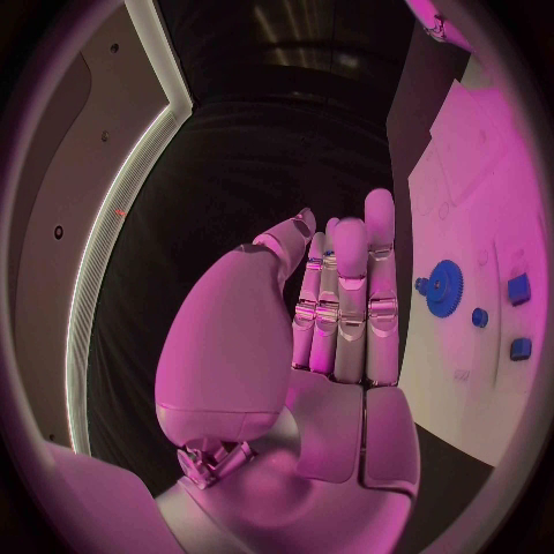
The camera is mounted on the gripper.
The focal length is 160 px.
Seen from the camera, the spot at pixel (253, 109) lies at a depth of 35in.
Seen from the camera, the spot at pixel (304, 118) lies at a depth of 32in.
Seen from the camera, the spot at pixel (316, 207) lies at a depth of 25in.
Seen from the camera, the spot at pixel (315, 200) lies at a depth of 26in.
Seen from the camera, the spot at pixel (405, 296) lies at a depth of 10in.
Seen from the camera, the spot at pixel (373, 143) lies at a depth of 28in.
